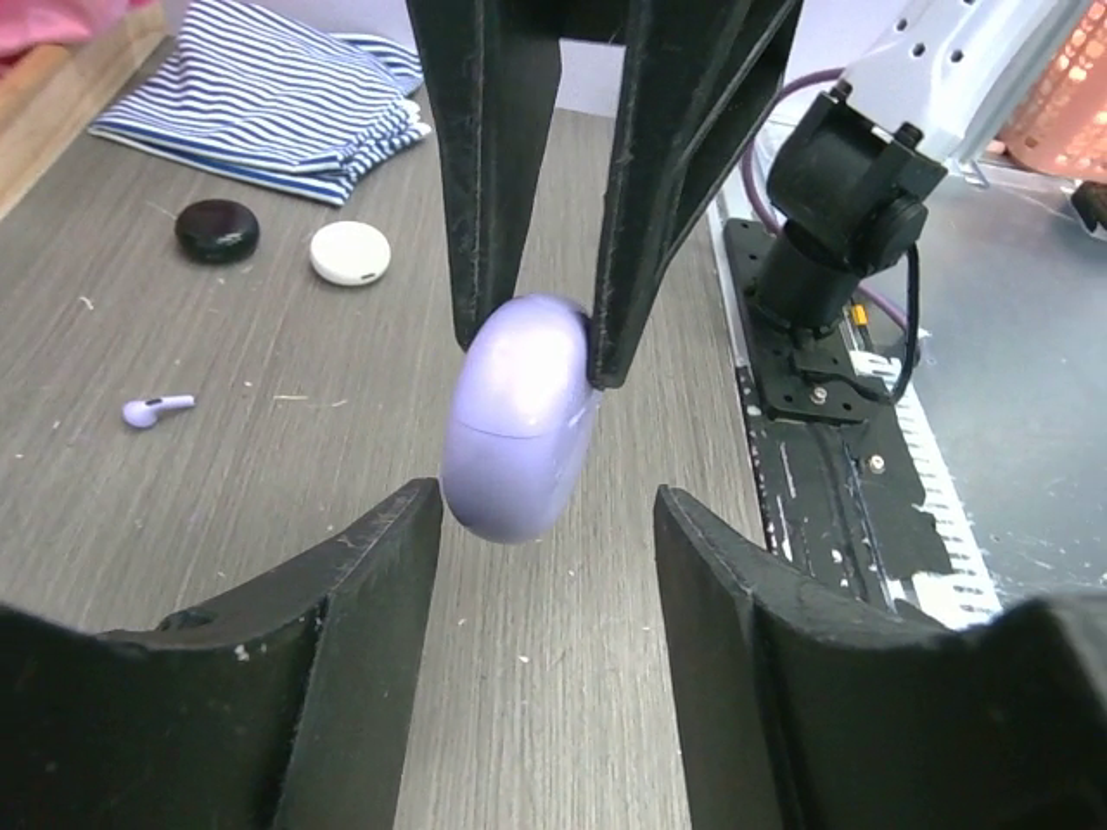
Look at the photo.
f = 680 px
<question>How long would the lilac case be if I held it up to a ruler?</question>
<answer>4.4 cm</answer>
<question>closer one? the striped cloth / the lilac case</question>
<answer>the lilac case</answer>
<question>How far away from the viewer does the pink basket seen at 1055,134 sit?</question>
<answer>68.4 cm</answer>
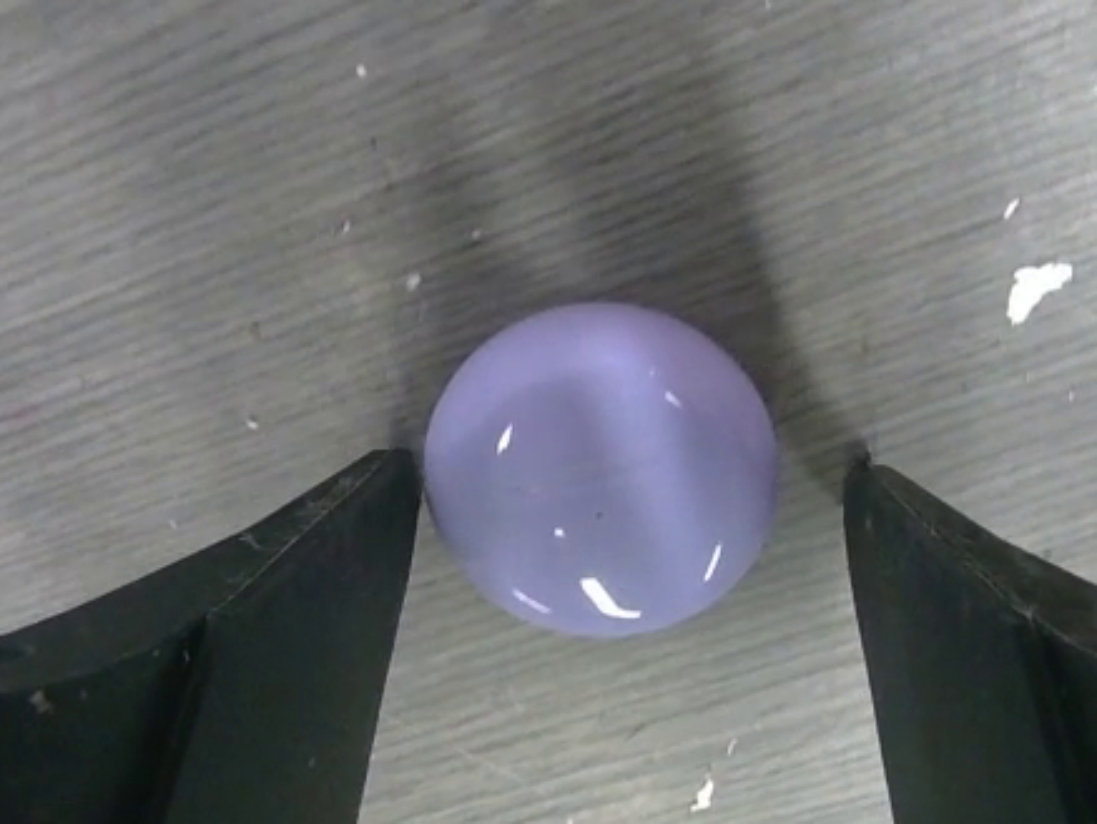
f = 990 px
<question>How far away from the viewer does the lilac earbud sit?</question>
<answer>12.7 cm</answer>
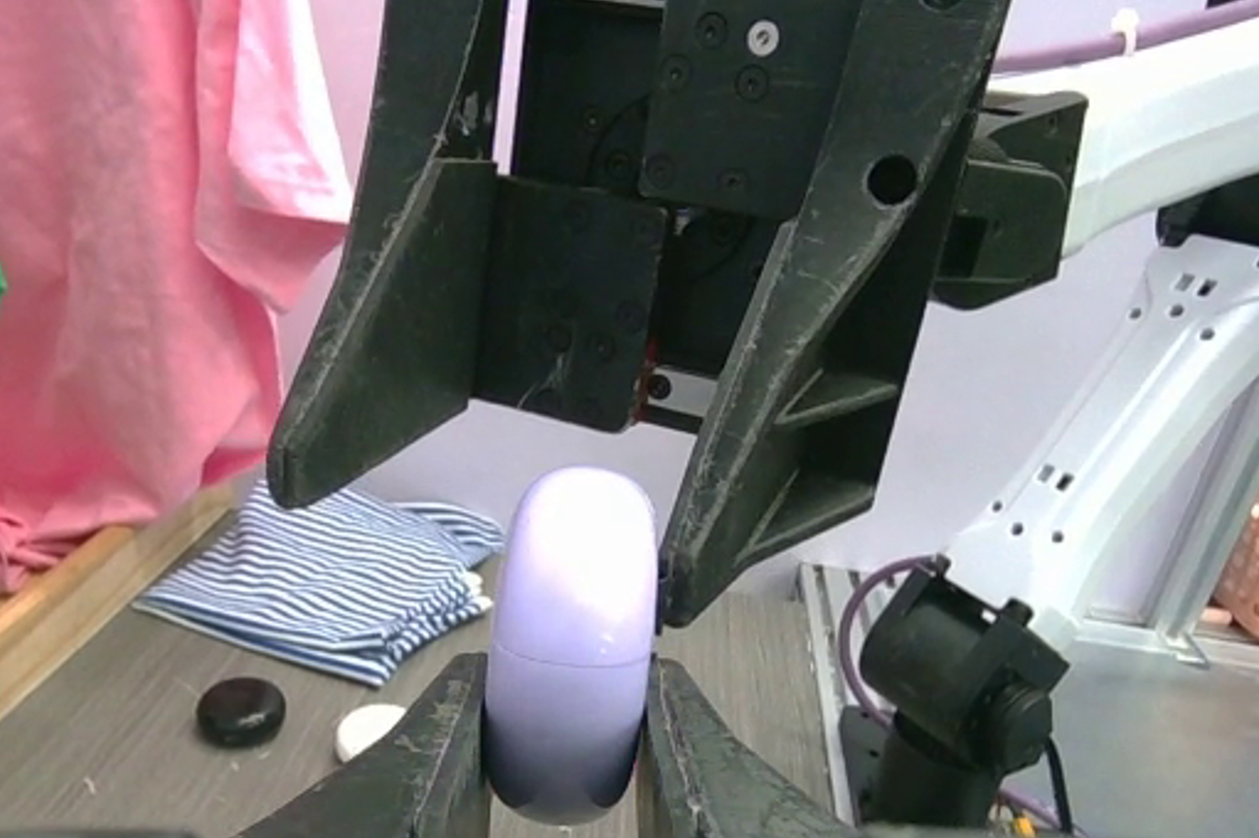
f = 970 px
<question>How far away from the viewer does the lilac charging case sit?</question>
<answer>11.6 cm</answer>
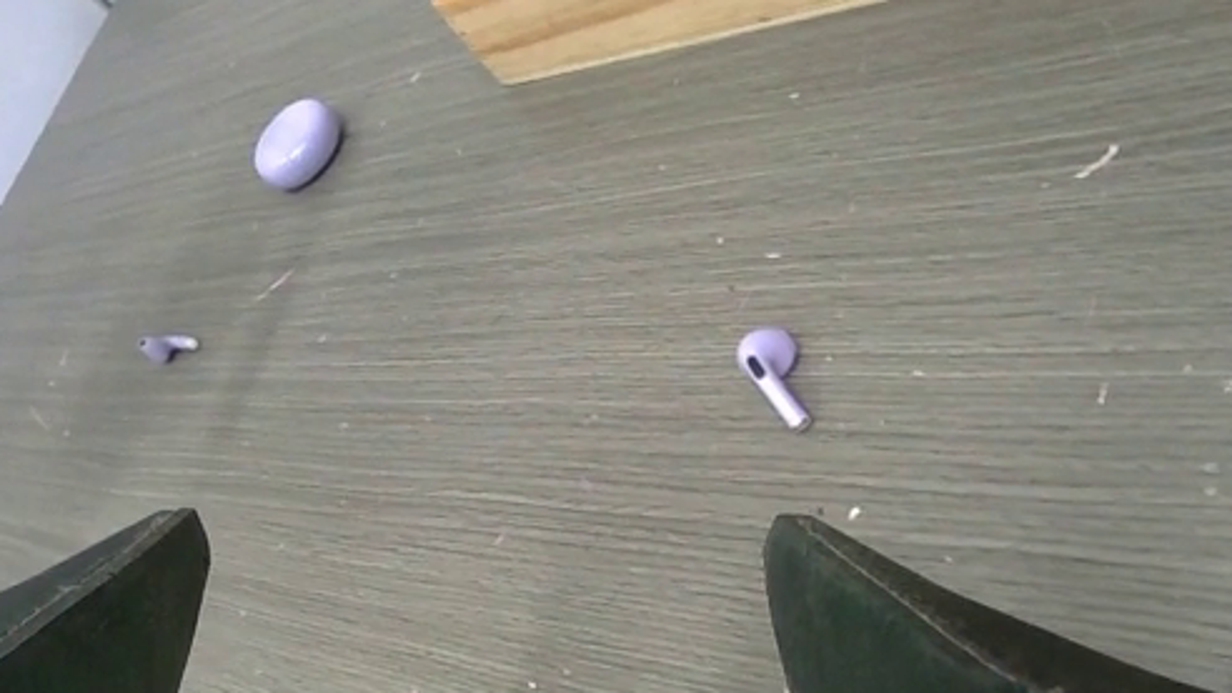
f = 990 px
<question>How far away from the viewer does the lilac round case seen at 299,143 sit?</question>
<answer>48.2 cm</answer>
